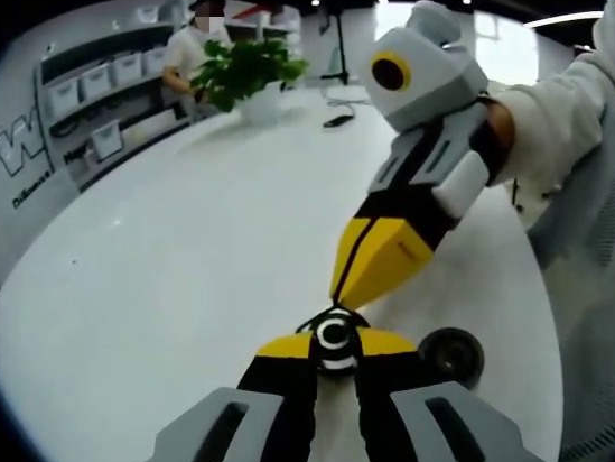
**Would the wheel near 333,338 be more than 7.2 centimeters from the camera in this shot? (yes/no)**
Yes

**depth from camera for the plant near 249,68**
Roughly 53.8 centimeters

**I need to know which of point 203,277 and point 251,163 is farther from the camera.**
Point 251,163

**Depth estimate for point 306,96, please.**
Roughly 114.3 centimeters

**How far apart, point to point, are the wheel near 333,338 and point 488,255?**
Roughly 15.6 centimeters

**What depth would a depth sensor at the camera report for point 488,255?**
Roughly 16.5 centimeters

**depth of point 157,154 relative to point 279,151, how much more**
Roughly 24.8 centimeters

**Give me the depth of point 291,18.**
Roughly 295.0 centimeters

